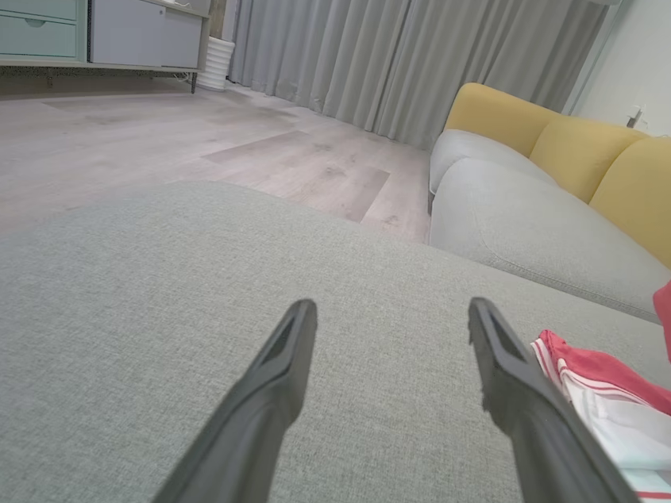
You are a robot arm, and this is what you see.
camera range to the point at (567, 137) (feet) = 7
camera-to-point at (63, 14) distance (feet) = 6
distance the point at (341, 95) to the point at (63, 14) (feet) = 8
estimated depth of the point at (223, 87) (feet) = 11
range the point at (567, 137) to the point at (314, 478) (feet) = 8
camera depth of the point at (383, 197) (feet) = 6
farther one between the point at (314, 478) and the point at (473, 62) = point at (473, 62)
